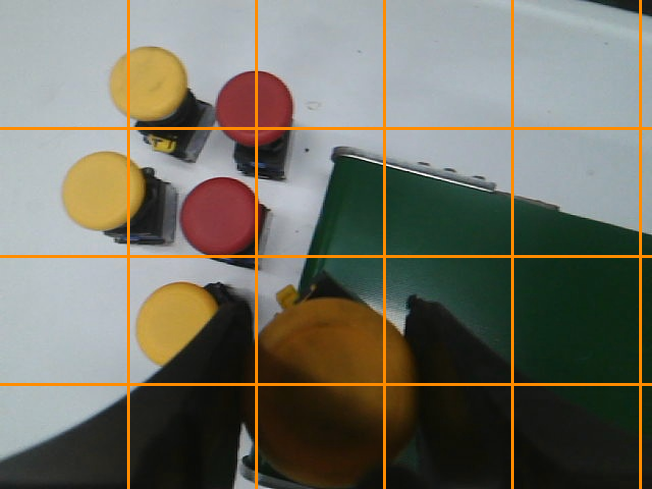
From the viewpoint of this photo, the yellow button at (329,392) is 9.9 centimetres away.
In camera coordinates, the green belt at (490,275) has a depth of 24.0 centimetres.
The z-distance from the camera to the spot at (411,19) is 33.8 centimetres.
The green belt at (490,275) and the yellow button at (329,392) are 16.1 centimetres apart.
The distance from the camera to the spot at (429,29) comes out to 33.8 centimetres.
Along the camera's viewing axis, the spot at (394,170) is 24.7 centimetres out.
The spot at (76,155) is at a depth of 32.0 centimetres.
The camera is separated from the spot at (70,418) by 29.4 centimetres.
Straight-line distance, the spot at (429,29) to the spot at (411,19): 1.4 centimetres.
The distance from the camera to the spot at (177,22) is 33.7 centimetres.
